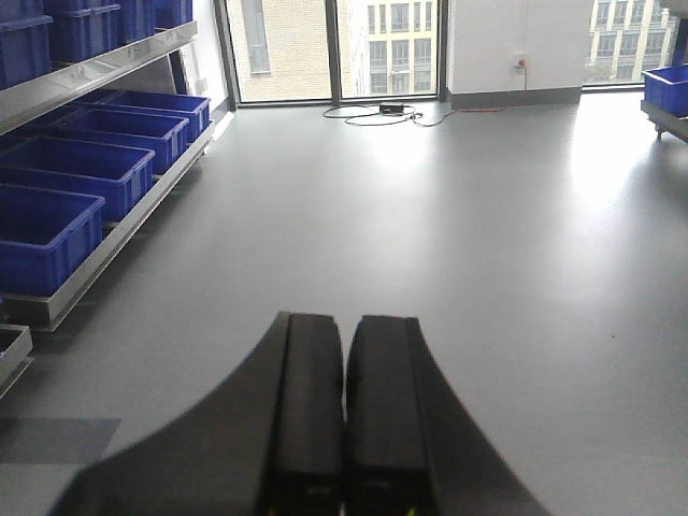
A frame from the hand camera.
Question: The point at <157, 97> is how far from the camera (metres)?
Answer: 2.899 m

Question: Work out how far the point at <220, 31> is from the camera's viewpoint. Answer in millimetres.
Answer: 3858 mm

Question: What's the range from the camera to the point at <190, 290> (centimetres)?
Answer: 184.4 cm

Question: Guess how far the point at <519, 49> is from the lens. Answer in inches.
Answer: 138.1 in

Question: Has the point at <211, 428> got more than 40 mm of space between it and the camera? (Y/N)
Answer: Y

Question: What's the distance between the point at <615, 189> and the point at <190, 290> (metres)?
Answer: 1.836 m

